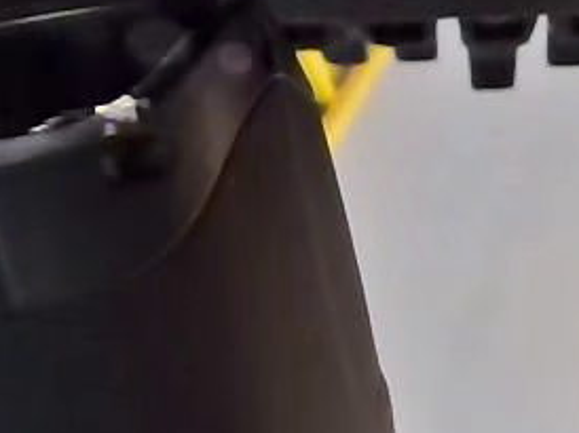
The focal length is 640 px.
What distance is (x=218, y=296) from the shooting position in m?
0.06

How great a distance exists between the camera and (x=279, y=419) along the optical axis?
0.231 ft

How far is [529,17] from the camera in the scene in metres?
0.08

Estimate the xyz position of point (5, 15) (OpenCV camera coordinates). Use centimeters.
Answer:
(-2.8, -2.0, 6.7)

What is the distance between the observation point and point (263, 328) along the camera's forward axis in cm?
6.7

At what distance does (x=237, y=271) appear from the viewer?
6.4 cm

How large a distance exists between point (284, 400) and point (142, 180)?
0.03 metres

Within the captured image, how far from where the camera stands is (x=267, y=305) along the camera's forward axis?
2.66 inches

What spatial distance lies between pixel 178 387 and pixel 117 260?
0.01m

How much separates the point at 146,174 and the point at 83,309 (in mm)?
12

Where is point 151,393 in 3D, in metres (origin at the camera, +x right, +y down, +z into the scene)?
(-0.012, 0.015, 0.061)

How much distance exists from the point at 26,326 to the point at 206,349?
0.01 meters

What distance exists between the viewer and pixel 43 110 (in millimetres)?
71

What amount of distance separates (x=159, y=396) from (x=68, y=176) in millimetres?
21

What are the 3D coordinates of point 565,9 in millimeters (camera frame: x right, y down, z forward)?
(34, -25, 73)

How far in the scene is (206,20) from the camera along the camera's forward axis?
0.218 ft

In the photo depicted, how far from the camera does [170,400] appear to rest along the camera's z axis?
0.06m
